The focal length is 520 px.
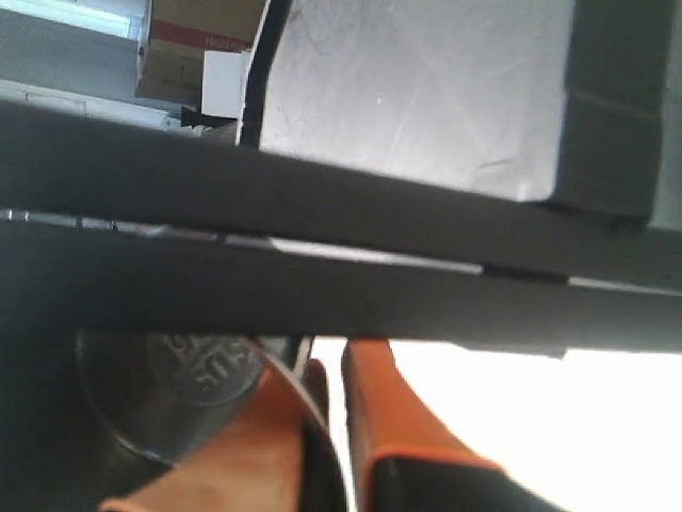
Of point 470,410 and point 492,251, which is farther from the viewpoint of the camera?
point 470,410

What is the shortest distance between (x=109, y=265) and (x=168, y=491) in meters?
0.030

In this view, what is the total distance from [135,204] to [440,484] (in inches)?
2.11

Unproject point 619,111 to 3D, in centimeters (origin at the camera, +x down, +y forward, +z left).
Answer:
(-2.4, 10.5, -5.5)

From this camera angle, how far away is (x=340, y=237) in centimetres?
8.3

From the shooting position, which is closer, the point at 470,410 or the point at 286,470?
the point at 286,470

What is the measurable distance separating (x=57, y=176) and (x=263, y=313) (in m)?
0.034

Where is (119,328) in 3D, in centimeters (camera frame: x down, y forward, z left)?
(1.3, 7.3, 3.0)

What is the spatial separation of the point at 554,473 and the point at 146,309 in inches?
10.62

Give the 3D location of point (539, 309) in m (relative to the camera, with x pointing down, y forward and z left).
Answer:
(0.014, 0.098, -0.037)

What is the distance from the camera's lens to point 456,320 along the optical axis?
9.2 cm

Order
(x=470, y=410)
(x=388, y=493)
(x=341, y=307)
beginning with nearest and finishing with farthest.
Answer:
(x=388, y=493) → (x=341, y=307) → (x=470, y=410)

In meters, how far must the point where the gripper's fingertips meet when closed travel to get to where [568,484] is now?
0.210

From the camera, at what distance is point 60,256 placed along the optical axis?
0.228 ft

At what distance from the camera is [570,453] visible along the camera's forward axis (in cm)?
26.8

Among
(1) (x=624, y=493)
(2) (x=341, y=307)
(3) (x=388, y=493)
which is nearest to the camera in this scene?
(3) (x=388, y=493)

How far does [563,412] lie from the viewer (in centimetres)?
27.4

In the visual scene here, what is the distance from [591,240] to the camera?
0.332 ft

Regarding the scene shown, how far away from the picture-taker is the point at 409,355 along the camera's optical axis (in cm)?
40.2

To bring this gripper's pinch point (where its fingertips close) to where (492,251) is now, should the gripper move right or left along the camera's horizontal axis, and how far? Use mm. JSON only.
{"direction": "right", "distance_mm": 28}

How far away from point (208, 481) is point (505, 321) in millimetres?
58

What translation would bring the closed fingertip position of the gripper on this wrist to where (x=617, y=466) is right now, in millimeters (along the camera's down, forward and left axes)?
(76, 125, -129)

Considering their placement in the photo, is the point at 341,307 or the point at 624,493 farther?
the point at 624,493

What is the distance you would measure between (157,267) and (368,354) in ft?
0.156

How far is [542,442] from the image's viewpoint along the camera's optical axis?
0.284 meters

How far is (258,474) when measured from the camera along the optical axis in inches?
2.58

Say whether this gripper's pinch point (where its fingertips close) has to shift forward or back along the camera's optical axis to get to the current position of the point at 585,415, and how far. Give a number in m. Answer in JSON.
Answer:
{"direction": "forward", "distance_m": 0.142}
